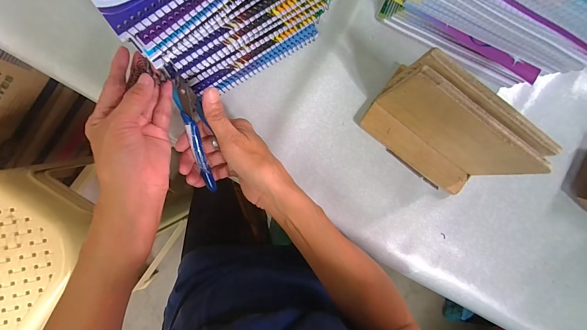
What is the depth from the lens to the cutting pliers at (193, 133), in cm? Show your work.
Edge pixels: (176, 75), (216, 190)
Real span across the line of sight ≈ 13.3 cm
Span in the image = sqrt((216 - 176)^2 + (190 - 75)^2) = 122 px
Focal length ≈ 270 px
Depth = focal length * real span / span in the image = 270 * 13.3 / 122 = 29.4 cm
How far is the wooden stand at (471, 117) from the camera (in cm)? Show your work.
Edge pixels: (401, 66), (538, 173)
Real span across the line of sight ≈ 19.4 cm
Span in the image = sqrt((538 - 401)^2 + (173 - 66)^2) = 174 px
Depth = focal length * real span / span in the image = 270 * 19.4 / 174 = 30.1 cm
